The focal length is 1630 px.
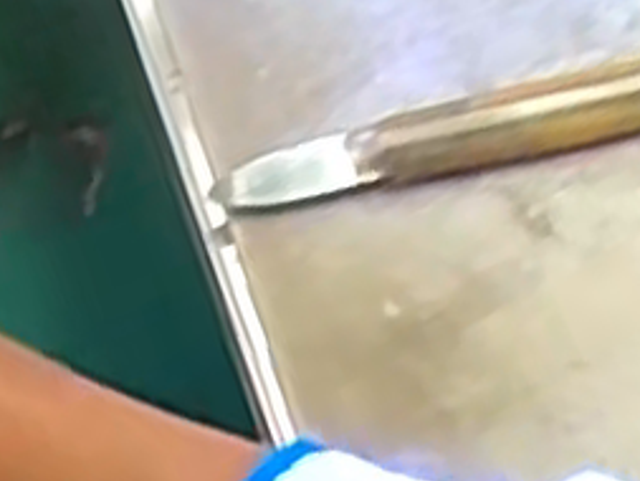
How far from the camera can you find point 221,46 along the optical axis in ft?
1.97

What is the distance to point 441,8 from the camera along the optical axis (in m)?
0.59

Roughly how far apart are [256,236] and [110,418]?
0.22 m

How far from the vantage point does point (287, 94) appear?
0.58 m

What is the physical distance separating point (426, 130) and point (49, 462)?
251 mm

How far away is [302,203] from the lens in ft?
1.75

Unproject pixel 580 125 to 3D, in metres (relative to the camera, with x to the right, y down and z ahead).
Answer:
(0.086, -0.038, 0.535)

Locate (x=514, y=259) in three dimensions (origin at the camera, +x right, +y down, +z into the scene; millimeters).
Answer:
(62, 6, 514)

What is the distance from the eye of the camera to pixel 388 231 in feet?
1.71

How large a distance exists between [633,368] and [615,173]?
0.261ft

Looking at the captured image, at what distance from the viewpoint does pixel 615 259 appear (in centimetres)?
50.9

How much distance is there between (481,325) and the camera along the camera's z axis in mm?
500

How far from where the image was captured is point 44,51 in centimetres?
167.9

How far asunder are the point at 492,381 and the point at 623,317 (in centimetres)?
4.6

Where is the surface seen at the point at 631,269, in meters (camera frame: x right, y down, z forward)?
(0.097, 0.009, 0.505)

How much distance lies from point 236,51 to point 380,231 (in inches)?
4.41

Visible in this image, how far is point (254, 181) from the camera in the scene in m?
0.54
